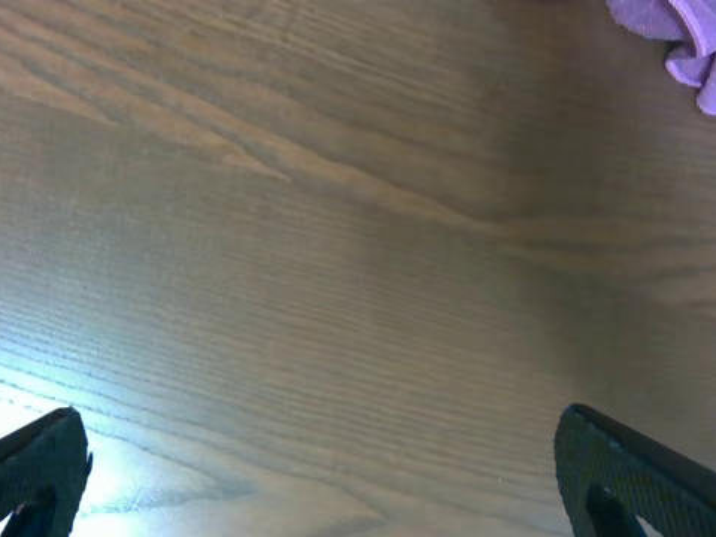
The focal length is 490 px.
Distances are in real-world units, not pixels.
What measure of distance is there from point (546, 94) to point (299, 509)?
12.16 inches

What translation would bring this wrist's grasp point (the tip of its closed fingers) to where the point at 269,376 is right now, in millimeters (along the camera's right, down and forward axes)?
(-43, 29, 186)

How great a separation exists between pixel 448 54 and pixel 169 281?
0.228 metres

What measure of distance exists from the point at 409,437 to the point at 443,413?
0.026 meters

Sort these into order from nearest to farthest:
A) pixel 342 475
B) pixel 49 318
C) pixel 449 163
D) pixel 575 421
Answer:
1. pixel 575 421
2. pixel 49 318
3. pixel 342 475
4. pixel 449 163

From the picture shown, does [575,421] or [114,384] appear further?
[114,384]

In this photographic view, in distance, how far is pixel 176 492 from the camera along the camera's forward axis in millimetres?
265

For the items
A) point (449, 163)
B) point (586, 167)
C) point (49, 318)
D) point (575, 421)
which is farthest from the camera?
point (586, 167)

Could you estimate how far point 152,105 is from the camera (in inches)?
10.72

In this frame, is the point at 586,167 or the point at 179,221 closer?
the point at 179,221

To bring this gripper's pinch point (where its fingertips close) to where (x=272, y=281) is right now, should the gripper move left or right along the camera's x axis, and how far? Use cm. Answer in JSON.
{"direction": "left", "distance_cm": 4.2}

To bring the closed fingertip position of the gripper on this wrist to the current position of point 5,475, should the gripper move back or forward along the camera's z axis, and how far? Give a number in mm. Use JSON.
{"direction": "back", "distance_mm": 27}

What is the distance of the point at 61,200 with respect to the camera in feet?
0.844

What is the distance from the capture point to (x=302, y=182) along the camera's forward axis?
0.958ft

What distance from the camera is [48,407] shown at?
0.250 m

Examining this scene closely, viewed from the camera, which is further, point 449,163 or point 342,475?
point 449,163

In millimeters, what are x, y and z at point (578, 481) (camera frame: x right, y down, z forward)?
(40, 39, 92)

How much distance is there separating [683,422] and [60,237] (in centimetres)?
41.5

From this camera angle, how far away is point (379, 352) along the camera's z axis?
0.298 metres

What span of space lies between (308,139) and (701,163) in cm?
28.1

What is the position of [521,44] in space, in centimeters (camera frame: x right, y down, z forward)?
(10.9, -15.1, 33.4)

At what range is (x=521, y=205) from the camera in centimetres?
32.7

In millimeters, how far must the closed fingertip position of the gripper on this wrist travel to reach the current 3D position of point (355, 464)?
213

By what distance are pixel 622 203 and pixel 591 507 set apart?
30.5 cm

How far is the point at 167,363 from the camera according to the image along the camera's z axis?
0.267 meters

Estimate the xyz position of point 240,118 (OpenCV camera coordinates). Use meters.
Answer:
(-0.071, -0.090, 0.285)

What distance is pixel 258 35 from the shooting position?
290 millimetres
